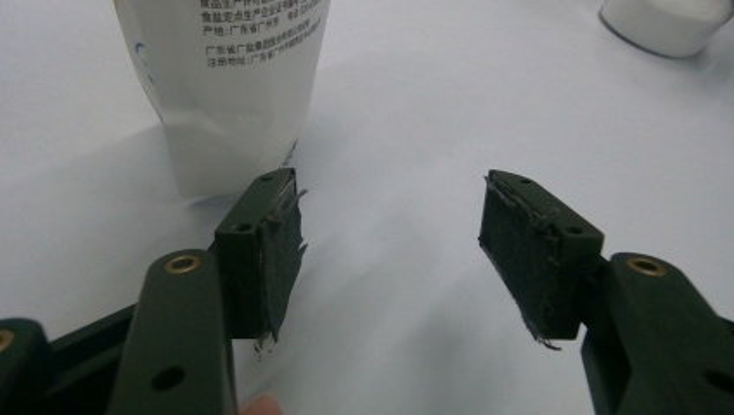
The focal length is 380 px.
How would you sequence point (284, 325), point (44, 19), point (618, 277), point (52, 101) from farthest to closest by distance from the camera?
1. point (44, 19)
2. point (52, 101)
3. point (284, 325)
4. point (618, 277)

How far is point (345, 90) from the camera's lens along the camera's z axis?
0.18m

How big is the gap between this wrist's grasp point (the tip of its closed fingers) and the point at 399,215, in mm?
35

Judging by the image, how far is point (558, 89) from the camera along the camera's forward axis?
22.2cm

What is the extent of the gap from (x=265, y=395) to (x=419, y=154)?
110 mm

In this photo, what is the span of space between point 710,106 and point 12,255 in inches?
14.51

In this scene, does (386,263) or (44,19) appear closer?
(386,263)

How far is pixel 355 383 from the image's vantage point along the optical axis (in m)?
0.10

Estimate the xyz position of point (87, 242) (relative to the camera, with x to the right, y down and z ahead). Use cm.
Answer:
(-8.3, 1.0, 11.1)

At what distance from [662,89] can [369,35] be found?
0.20 meters

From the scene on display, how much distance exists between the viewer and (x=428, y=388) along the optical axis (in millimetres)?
106

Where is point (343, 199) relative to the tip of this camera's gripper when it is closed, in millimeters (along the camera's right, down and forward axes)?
(-13, 2, 33)

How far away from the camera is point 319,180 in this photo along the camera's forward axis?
14.3 centimetres

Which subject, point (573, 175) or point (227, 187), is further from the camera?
point (573, 175)

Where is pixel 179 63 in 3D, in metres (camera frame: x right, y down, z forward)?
(-0.044, -0.034, 0.087)

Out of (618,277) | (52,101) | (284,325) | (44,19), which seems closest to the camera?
(618,277)

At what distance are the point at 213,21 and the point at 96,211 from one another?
0.250 ft

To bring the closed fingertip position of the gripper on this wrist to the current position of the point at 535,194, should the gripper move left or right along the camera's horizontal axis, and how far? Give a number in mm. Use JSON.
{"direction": "right", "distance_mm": 36}

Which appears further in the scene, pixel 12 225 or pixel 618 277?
pixel 12 225

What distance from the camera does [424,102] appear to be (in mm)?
186

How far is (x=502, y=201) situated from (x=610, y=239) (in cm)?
9.2

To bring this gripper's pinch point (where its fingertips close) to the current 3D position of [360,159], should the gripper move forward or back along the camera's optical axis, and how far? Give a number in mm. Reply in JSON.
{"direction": "forward", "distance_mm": 47}

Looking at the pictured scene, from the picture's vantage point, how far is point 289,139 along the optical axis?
0.12 m

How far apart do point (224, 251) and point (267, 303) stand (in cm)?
1.4

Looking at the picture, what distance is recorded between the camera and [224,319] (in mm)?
62

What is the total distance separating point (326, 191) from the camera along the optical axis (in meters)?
0.14

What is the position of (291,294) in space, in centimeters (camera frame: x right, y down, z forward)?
(-2.3, 2.7, 11.4)
